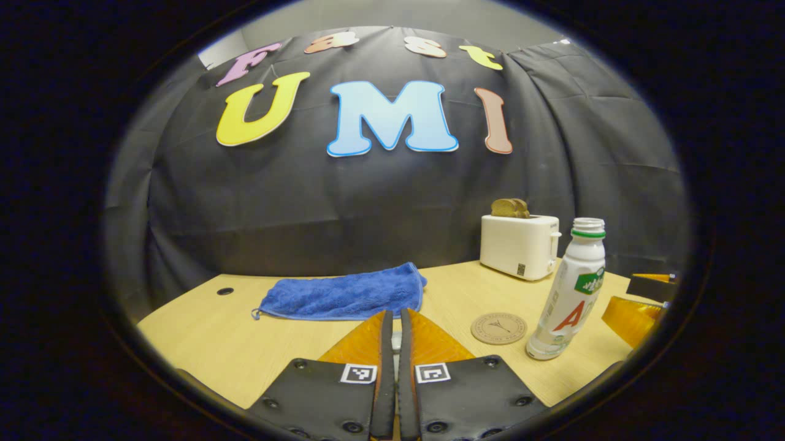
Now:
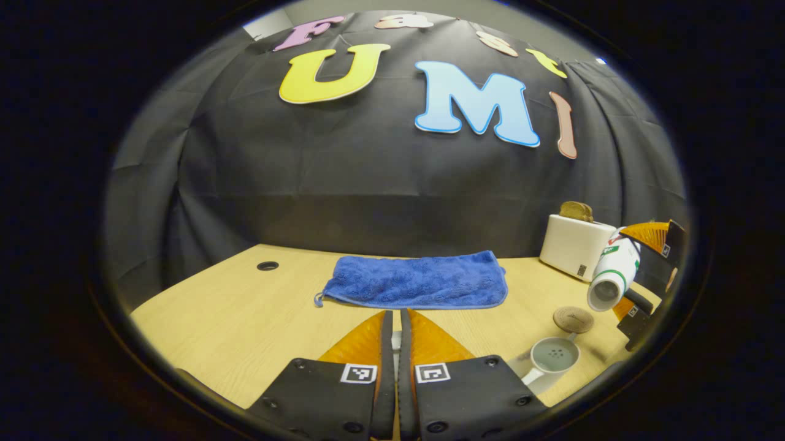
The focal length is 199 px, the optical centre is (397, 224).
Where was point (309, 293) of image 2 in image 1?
[249, 310]
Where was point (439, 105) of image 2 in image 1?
[349, 127]
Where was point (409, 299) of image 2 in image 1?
[325, 312]
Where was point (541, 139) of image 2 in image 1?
[461, 141]
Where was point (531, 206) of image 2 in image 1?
[461, 210]
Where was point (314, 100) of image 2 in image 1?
[242, 142]
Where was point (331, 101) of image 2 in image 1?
[256, 141]
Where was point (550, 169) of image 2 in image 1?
[479, 169]
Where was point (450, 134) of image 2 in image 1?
[361, 155]
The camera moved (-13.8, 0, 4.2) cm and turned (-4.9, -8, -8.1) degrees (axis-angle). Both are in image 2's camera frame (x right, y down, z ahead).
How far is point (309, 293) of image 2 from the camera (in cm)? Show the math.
In image 1: (249, 310)
Lens distortion: too large to triangulate
Depth by eye ≈ 32.9 cm
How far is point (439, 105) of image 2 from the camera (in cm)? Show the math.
In image 1: (349, 127)
Lens distortion: too large to triangulate
Depth by eye ≈ 45.7 cm
